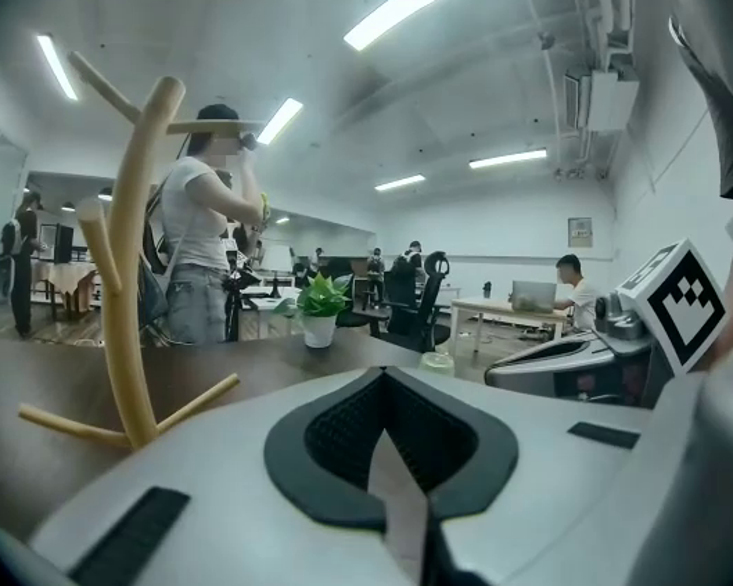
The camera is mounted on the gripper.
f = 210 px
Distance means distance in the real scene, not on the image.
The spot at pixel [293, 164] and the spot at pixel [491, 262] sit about 4.93m from each other.
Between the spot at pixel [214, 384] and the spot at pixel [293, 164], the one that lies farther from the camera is the spot at pixel [293, 164].
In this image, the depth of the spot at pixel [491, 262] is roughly 4.13m.
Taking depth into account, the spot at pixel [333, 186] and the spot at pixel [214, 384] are 5.29m apart.
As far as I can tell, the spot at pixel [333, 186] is 4.78m from the camera.
